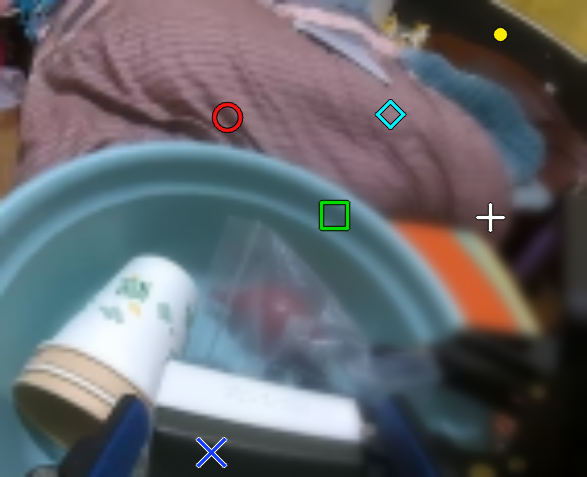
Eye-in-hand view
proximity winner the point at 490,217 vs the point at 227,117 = point at 227,117
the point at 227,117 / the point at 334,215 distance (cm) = 29.5
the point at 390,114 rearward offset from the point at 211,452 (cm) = 57.2
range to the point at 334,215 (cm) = 22.7
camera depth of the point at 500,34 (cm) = 168.1
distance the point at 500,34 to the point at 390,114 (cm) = 177.0
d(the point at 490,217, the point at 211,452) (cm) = 107.2
